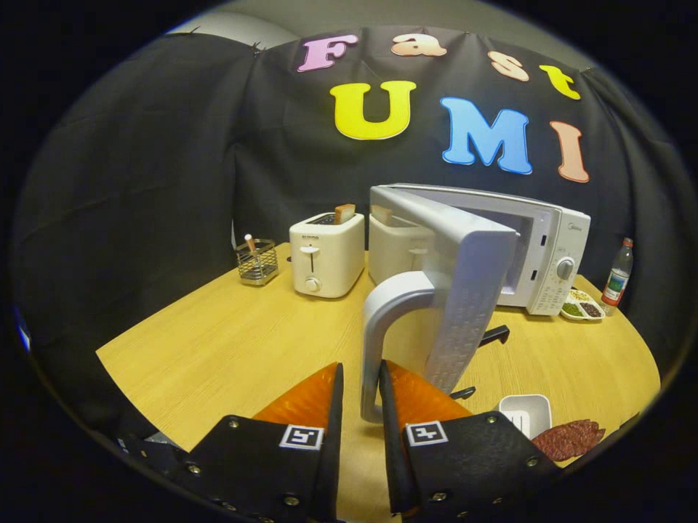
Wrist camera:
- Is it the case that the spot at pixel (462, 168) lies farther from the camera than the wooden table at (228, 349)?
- yes
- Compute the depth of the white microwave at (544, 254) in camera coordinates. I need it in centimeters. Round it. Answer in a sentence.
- The white microwave at (544, 254) lies at roughly 32 cm from the camera.
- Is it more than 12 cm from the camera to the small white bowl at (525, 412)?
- yes
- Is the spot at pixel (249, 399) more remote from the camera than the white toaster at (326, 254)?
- no
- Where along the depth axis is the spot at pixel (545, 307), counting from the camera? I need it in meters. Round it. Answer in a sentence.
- The estimated depth of the spot at pixel (545, 307) from the camera is 0.33 m.
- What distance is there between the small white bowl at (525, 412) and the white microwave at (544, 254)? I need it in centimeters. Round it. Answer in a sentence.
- Going straight from the small white bowl at (525, 412) to the white microwave at (544, 254) covers 31 cm.
